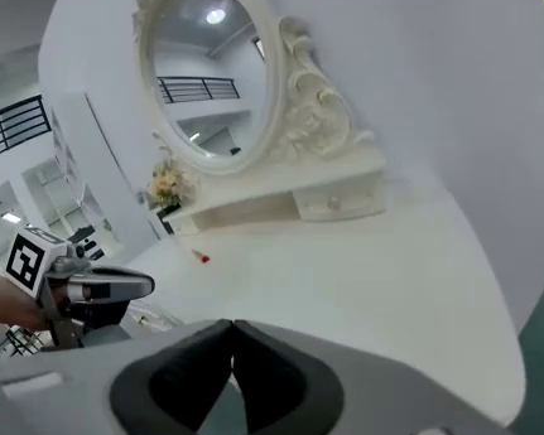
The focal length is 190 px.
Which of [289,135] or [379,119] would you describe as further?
[289,135]

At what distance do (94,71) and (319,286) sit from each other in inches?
59.88

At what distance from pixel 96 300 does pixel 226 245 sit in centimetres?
32.9

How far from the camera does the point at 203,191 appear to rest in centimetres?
67.8

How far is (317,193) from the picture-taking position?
1.214 ft

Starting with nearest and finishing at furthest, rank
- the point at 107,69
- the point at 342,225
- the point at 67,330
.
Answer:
1. the point at 67,330
2. the point at 342,225
3. the point at 107,69

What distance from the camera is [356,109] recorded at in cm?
39.6

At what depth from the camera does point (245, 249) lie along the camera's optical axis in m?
0.414

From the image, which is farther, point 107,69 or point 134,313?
point 107,69

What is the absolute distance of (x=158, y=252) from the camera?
24.80 inches

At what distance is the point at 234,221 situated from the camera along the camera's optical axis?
617mm

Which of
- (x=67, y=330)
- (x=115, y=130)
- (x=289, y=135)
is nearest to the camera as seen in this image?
(x=67, y=330)

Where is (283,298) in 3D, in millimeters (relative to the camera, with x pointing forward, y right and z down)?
(249, 18, 109)

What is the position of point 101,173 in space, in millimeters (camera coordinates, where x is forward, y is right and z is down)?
(940, -1110, -314)

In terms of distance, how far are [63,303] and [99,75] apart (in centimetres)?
129.4

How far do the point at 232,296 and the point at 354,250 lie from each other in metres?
0.201

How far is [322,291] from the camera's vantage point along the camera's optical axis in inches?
9.32

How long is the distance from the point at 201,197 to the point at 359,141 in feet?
1.821

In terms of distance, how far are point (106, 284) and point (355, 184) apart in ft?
1.313

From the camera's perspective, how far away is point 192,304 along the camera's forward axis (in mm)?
293

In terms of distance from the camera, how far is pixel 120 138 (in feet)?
2.839

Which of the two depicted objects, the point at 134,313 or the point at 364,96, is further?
the point at 134,313

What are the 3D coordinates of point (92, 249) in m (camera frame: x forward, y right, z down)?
(1.680, -2.167, 0.379)
